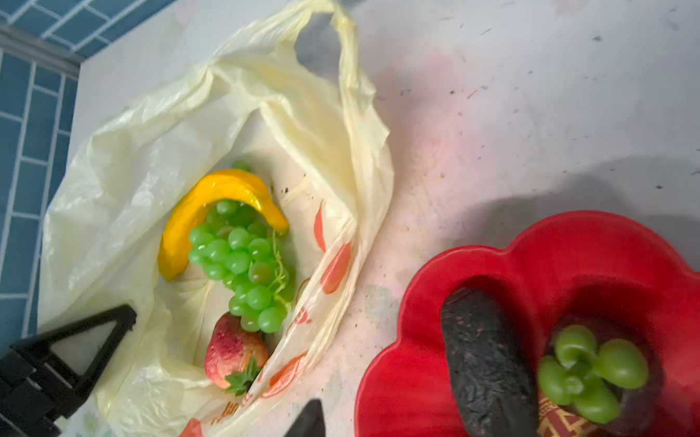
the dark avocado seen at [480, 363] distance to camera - 7in
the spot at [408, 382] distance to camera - 10in
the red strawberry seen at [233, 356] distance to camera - 13in
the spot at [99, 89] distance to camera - 27in
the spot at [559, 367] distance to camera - 6in
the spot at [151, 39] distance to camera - 24in
